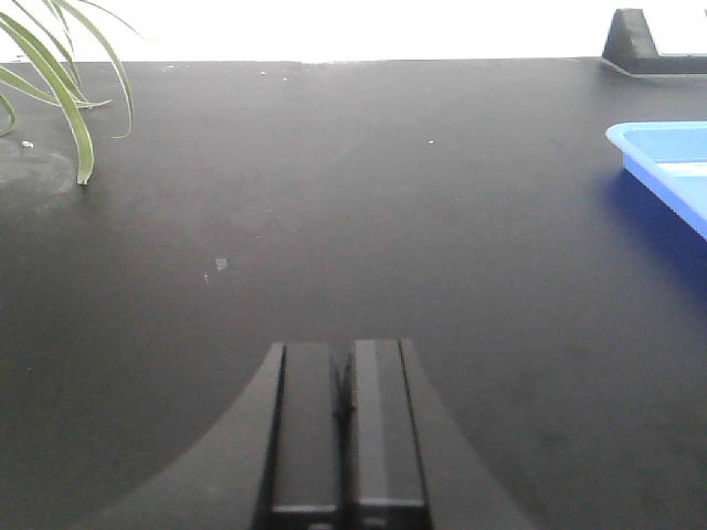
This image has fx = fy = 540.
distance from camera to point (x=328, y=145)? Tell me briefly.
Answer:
Along the camera's viewing axis, point (x=328, y=145) is 547 millimetres out.
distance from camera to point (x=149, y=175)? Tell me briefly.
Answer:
Along the camera's viewing axis, point (x=149, y=175) is 489 millimetres out.
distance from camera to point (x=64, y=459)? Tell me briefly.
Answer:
Along the camera's viewing axis, point (x=64, y=459) is 251 millimetres out.
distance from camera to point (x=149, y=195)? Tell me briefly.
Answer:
Along the camera's viewing axis, point (x=149, y=195) is 457 millimetres out.
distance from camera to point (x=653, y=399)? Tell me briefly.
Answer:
Along the camera's viewing axis, point (x=653, y=399) is 283 millimetres out.
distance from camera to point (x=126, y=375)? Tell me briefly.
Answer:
Along the camera's viewing axis, point (x=126, y=375) is 292 millimetres out.
